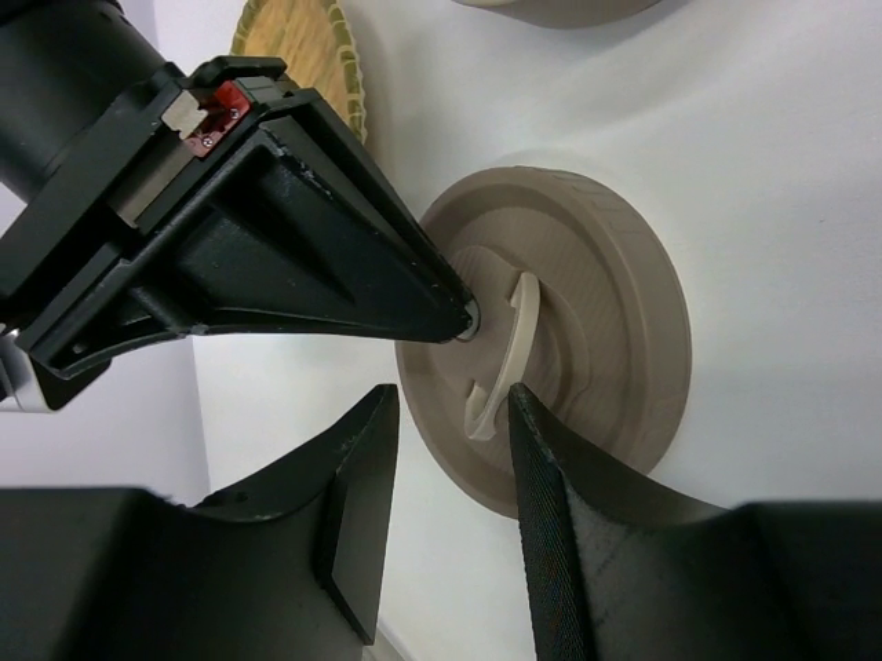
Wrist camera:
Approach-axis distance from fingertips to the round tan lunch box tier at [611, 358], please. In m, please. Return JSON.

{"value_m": 0.007}

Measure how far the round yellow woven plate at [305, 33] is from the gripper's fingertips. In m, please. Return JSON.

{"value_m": 0.217}

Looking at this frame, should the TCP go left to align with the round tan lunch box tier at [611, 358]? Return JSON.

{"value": false}

